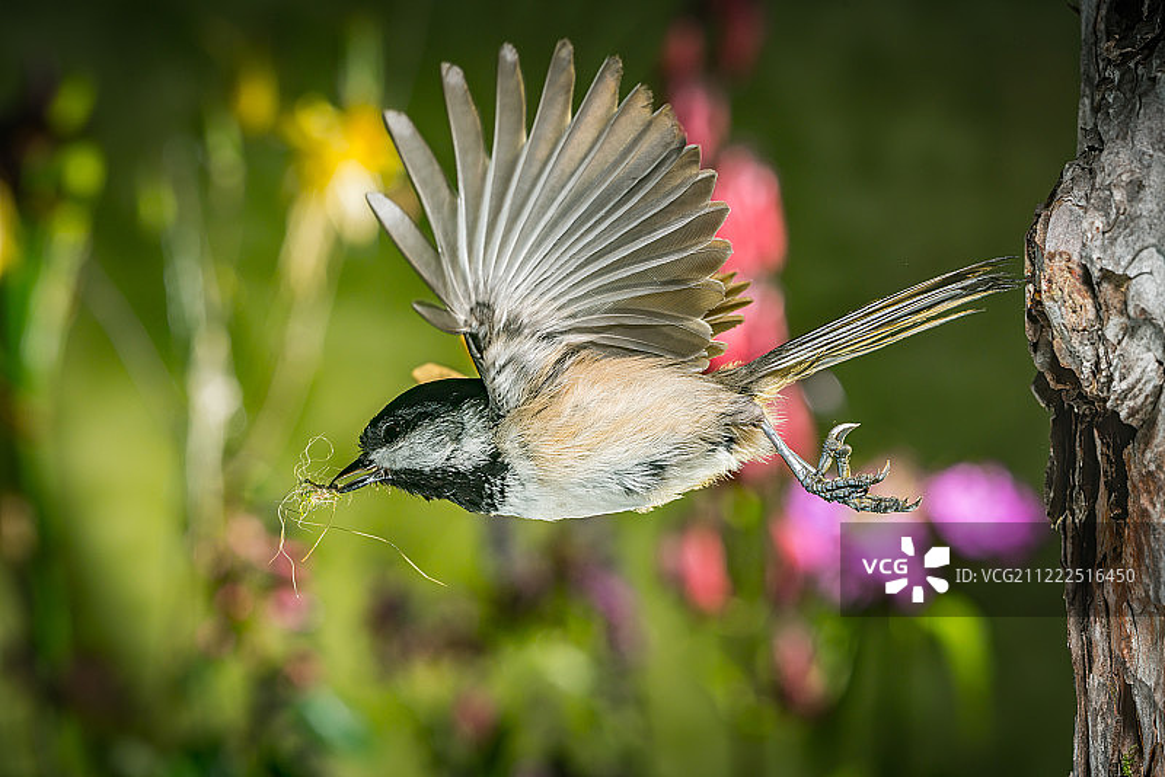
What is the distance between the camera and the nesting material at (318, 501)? Close to 27.9 centimetres.
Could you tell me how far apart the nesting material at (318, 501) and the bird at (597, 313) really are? About 6.0 centimetres apart.
